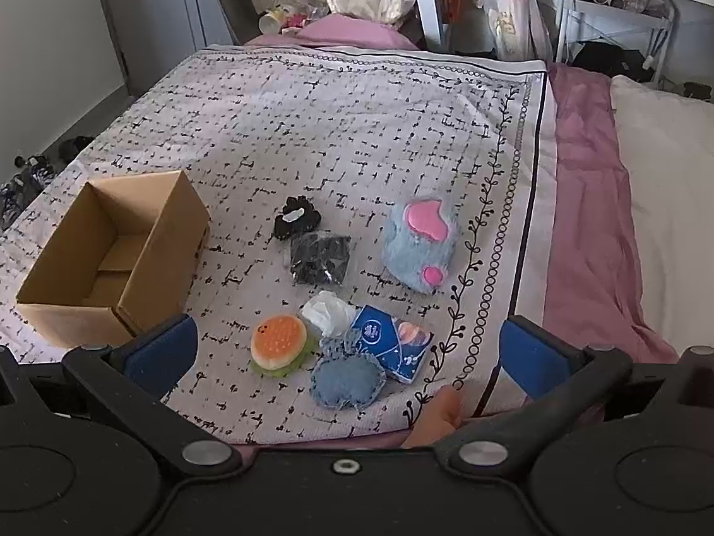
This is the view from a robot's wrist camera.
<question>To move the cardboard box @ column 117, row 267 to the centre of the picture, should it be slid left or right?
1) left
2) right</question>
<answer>2</answer>
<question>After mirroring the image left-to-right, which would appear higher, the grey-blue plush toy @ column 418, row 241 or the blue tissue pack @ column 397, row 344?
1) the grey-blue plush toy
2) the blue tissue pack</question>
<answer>1</answer>
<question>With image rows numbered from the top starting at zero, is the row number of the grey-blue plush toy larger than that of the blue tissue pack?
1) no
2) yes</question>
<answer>1</answer>
